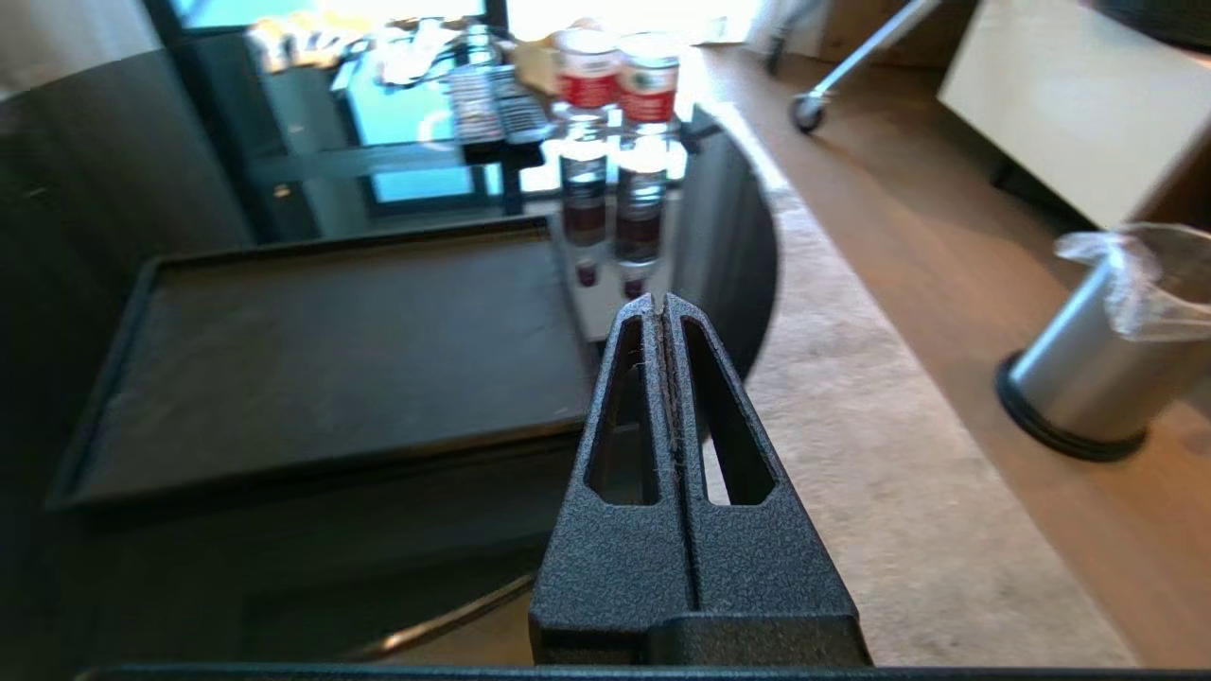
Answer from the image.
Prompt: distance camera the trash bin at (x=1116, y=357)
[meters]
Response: about 0.888 m

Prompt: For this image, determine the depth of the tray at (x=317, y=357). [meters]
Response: about 0.489 m

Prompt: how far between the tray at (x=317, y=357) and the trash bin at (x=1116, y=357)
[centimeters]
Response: about 104.6 cm

